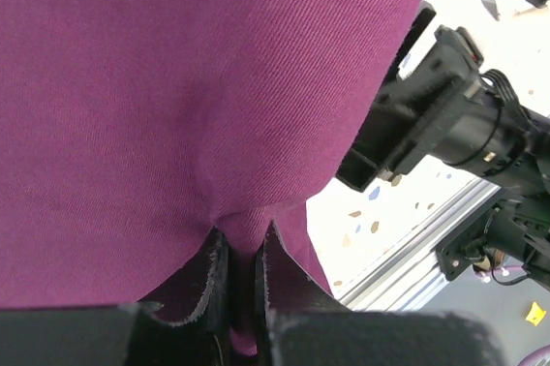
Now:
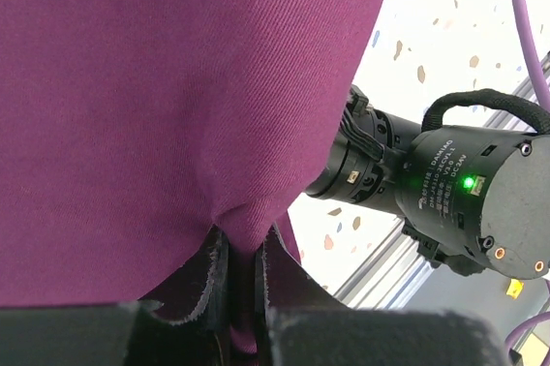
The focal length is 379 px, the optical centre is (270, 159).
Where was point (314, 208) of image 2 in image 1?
[337, 207]
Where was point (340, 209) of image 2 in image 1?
[360, 212]
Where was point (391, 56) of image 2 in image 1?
hidden
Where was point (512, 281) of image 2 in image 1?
[533, 307]
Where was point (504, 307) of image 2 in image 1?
[522, 333]
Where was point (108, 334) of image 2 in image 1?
on the gripper
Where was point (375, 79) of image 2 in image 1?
hidden
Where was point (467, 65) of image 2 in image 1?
hidden
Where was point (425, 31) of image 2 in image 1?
hidden
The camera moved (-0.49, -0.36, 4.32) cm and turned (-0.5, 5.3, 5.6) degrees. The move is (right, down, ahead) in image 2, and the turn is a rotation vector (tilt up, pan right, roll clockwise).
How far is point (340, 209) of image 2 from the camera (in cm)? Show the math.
Same point in image 1: (360, 212)
Lens distortion: small
Without the rotation = (360, 212) rotated by (0.5, -5.3, -5.6) degrees = (328, 201)
Parallax in x = 328 − 340 = -12 px
Pixels from centre = 328 − 270 = 58 px
Depth = (focal length × move right − pixels from centre × move ahead) / parallax = (379 × (-0.49) − 58 × 4.32) / (-12) = (-185.71 − 250.56) / (-12) = -436.27 / (-12) = 36.4 cm
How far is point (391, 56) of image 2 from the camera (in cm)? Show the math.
Same point in image 1: hidden, so can't triangulate
Depth by eye ≈ 35.4 cm
